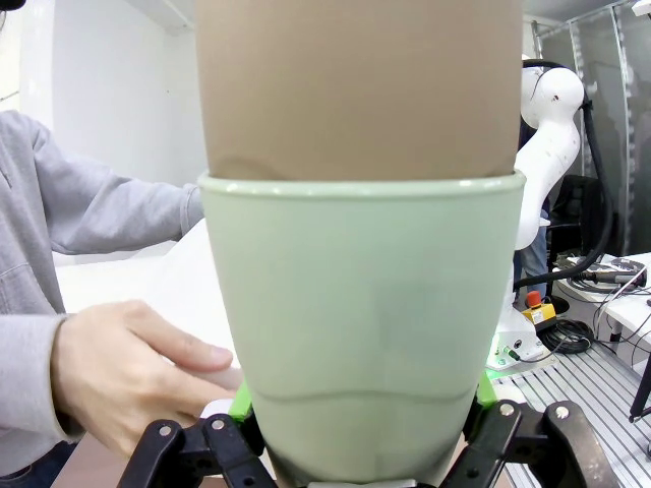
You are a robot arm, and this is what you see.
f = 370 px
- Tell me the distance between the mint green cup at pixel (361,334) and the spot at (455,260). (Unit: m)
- Around 0.022 m
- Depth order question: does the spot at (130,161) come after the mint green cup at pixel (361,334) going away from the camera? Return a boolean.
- True
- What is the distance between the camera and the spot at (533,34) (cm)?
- Around 313.6 cm
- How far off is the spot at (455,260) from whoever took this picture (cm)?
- Around 6.3 cm
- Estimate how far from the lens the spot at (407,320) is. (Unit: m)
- Around 0.066 m
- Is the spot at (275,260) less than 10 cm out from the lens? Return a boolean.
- True
